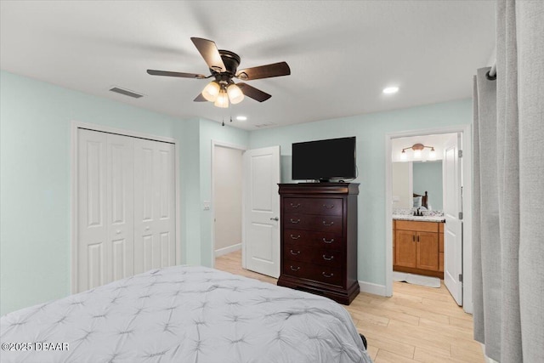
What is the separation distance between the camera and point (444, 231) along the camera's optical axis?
3.90m

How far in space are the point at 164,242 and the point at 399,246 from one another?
3691 mm

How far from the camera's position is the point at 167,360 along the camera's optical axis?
112 cm

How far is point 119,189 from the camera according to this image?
323cm

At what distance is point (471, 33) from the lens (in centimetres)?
179

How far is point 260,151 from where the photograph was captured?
4.42 metres

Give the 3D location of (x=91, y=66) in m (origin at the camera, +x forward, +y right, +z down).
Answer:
(2.26, -1.56, -0.99)

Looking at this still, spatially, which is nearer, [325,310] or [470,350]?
[325,310]

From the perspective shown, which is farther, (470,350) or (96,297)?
(470,350)

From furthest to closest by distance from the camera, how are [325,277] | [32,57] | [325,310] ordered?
[325,277], [32,57], [325,310]

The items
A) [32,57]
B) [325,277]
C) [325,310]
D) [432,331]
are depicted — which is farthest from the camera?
[325,277]

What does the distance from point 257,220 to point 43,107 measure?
310 cm

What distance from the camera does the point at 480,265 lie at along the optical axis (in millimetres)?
1255

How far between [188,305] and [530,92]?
5.66ft

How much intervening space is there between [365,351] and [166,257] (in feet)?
9.85

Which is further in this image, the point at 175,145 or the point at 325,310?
the point at 175,145

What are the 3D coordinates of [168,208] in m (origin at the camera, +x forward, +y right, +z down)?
(3.80, -1.49, 0.39)

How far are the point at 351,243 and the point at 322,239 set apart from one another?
40 centimetres

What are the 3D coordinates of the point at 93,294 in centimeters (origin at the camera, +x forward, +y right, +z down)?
(174, -118, 75)

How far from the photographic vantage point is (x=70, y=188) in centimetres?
278

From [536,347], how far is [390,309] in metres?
3.08

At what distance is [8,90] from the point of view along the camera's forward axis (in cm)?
236

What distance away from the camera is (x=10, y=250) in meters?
2.37
